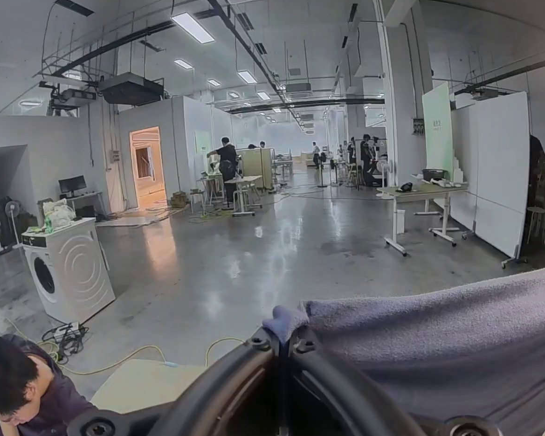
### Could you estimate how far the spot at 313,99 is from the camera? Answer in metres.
6.68 meters

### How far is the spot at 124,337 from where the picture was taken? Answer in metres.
1.74 meters

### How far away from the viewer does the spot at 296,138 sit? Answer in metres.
6.77 meters

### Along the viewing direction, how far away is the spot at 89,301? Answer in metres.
1.96 meters

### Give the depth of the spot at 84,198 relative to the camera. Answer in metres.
5.89 meters

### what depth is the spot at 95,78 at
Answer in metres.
5.11 meters

